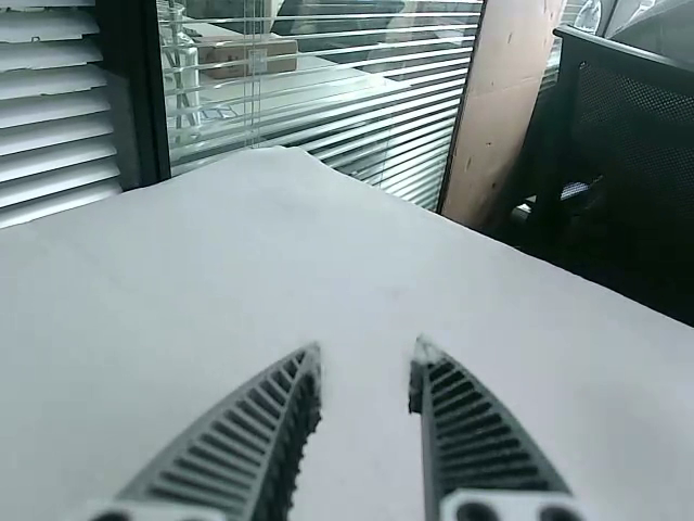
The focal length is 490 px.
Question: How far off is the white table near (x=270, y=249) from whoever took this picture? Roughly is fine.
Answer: around 39 cm

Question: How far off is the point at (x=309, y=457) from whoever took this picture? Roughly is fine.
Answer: around 26 cm

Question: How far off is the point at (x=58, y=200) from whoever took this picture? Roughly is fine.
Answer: around 41 cm

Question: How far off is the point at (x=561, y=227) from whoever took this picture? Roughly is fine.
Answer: around 70 cm

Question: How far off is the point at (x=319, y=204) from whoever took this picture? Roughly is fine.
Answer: around 46 cm

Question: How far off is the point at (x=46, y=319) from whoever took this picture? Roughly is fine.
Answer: around 30 cm

